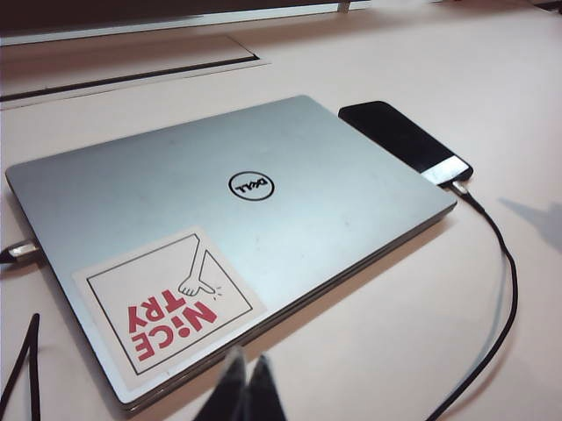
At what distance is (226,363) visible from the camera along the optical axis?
24.6 centimetres

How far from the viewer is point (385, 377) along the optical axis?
0.256 meters

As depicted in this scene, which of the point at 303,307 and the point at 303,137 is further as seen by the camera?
the point at 303,137

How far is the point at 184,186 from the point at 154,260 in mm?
81

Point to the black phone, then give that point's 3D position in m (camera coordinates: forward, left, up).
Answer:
[404, 135], at (0.467, -0.135, 0.089)

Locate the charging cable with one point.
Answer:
(515, 290)

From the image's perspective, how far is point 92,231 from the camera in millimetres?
283

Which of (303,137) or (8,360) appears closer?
(8,360)

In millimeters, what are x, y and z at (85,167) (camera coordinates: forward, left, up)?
(332, 168, 37)

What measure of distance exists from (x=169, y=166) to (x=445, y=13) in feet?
2.884

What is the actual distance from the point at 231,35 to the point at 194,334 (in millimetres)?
547

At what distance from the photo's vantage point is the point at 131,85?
48.3 cm

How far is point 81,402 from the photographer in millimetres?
220

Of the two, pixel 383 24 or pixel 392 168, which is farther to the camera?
pixel 383 24

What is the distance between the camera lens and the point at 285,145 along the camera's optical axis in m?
0.404

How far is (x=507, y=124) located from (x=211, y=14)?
490 millimetres

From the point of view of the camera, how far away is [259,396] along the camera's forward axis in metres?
0.081

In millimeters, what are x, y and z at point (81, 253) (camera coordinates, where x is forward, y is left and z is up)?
(268, 138, -28)

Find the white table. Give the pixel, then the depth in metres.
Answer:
[378, 333], 0.279 metres

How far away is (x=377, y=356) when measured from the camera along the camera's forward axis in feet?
0.872
